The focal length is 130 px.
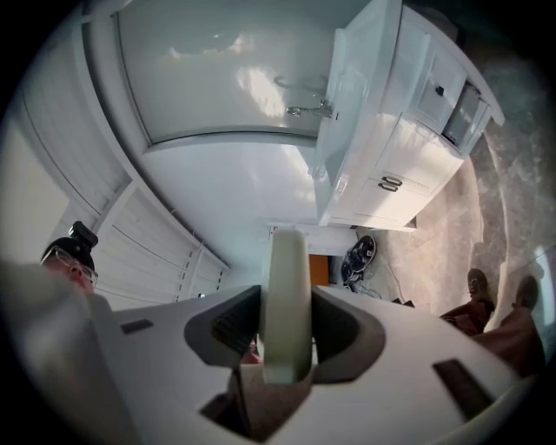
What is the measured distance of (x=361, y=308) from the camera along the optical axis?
64 millimetres

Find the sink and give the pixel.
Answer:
(360,104)

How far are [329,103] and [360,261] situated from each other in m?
1.438

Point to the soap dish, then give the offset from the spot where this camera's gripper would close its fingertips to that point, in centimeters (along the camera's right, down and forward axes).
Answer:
(286, 304), offset (1.0, 0.8, -1.9)

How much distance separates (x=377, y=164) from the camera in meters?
0.436

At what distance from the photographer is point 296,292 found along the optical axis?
0.304 ft

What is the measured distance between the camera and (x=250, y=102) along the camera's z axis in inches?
29.26

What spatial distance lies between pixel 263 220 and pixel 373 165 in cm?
147.1

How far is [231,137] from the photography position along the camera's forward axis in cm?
91.8

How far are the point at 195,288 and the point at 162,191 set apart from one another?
2.540 metres

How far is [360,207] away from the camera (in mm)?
653

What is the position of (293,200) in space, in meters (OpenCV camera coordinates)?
(0.113, -0.228, 1.370)

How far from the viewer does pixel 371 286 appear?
116.0 centimetres

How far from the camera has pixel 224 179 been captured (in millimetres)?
1203

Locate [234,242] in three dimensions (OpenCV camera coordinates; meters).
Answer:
(-0.942, 0.399, 2.496)

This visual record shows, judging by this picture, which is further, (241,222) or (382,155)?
(241,222)

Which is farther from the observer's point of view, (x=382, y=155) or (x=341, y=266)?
(x=341, y=266)

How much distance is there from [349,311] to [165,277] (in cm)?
293.5

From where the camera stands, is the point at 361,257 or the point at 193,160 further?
the point at 361,257
